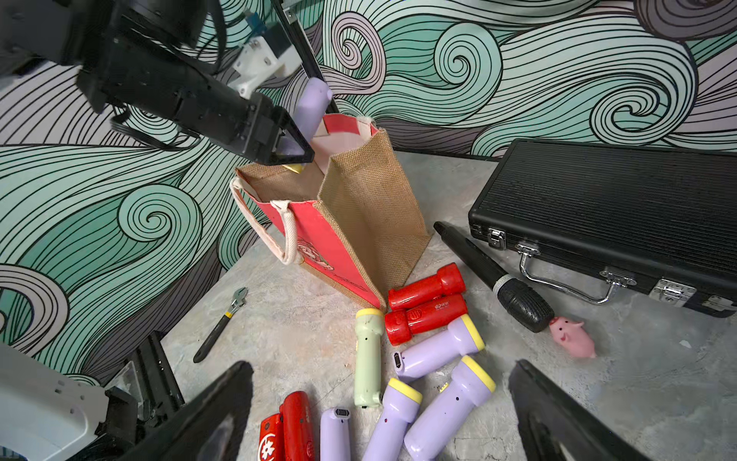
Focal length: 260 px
Straight-line range from the fingertips to the red flashlight at pixel (433, 314): 31 cm.
